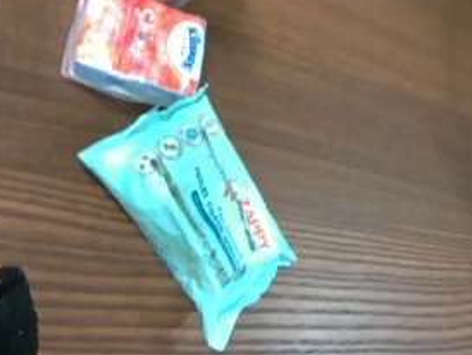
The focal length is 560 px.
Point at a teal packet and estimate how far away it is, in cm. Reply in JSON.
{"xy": [169, 168], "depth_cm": 29.5}
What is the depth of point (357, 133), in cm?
43.5
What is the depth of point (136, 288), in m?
0.29
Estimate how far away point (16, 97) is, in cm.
28.7
